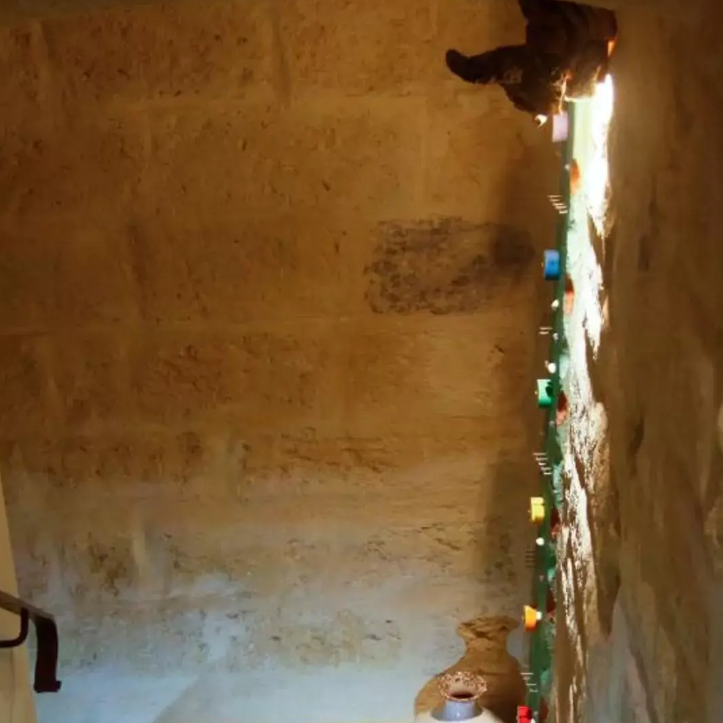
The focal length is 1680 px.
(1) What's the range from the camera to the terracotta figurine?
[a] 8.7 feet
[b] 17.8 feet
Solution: [a]
